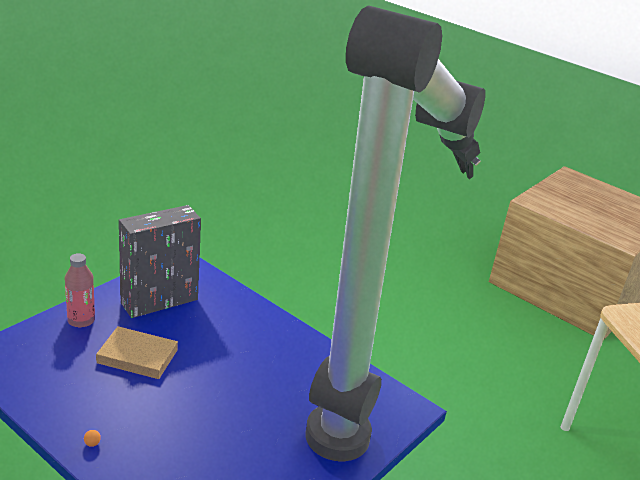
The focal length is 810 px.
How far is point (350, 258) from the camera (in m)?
1.222
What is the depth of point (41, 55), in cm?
469.3
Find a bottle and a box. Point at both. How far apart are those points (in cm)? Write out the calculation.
Bottle: pixel (79, 292), depth ≈ 161.3 cm
Box: pixel (137, 352), depth ≈ 157.8 cm
Gap in the image plane ≈ 16.8 cm
Depth gap = 161.3 - 157.8 = 3.5 cm
Straight-line distance = sqrt(gap in the image plane^2 + depth gap^2) = sqrt(16.8^2 + 3.5^2) = 17.2 cm
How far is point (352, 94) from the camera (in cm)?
471.8
